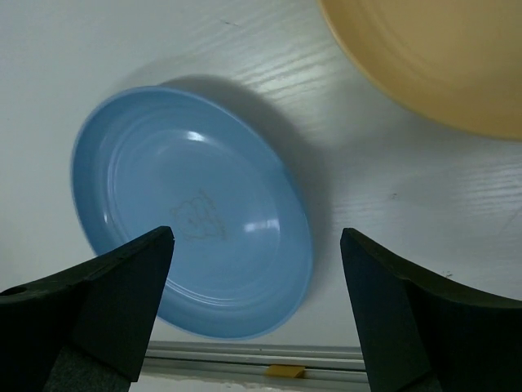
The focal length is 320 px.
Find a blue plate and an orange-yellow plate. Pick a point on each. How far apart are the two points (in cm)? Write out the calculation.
Blue plate: at (161, 157), depth ≈ 23.7 cm
Orange-yellow plate: at (444, 56), depth ≈ 15.0 cm
Difference in the image plane ≈ 16.7 cm
Depth difference = 23.7 - 15.0 = 8.7 cm
Total distance = sqrt(difference in the image plane^2 + depth difference^2) = sqrt(16.7^2 + 8.7^2) = 18.8 cm
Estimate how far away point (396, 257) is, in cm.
10.3
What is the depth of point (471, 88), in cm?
14.8
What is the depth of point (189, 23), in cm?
19.3
